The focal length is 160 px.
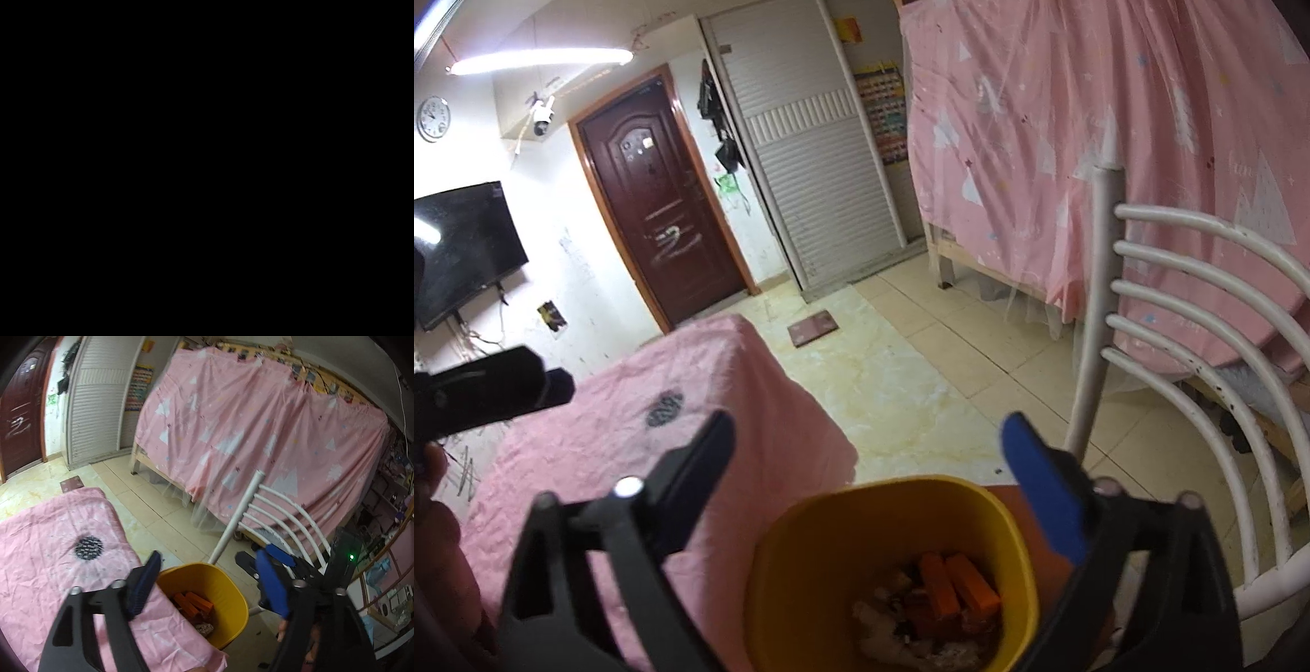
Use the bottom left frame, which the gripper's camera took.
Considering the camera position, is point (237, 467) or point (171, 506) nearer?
point (237, 467)

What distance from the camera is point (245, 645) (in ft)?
2.274

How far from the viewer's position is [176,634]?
0.514ft

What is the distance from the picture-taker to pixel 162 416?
120.7 cm

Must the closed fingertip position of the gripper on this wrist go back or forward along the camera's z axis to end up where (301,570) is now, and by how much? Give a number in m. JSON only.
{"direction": "forward", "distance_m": 0.068}

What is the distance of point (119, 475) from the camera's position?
1594 millimetres

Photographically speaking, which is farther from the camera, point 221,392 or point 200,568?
point 221,392

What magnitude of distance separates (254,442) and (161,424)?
2.741 feet

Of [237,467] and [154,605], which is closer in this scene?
[154,605]

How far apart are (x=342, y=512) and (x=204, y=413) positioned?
4.317 feet

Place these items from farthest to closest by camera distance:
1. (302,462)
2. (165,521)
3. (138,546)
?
(165,521) > (138,546) > (302,462)

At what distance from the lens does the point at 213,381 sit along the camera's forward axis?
96.3cm

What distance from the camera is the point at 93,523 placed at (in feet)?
0.758

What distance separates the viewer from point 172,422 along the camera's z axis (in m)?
1.178

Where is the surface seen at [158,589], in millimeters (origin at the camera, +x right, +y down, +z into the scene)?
(-71, 110, 202)

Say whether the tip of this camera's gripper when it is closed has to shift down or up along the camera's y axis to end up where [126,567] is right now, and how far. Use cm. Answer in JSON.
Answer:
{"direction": "down", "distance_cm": 4.7}

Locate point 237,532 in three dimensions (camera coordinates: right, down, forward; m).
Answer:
(0.277, 0.184, 1.453)

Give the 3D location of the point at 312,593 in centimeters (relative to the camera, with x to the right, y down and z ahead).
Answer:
(5.4, 4.2, 6.1)

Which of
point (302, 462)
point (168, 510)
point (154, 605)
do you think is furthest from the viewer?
point (168, 510)

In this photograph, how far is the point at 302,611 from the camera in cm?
5.1

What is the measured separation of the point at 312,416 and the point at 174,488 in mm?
1281

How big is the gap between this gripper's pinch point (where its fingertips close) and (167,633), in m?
0.133

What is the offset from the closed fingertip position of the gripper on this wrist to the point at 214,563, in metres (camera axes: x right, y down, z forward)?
(0.028, 0.173, 0.501)

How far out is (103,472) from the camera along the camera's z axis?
1540 mm

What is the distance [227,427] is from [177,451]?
1.600 feet

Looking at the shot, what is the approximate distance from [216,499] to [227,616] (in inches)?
35.16

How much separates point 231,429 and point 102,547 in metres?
1.091
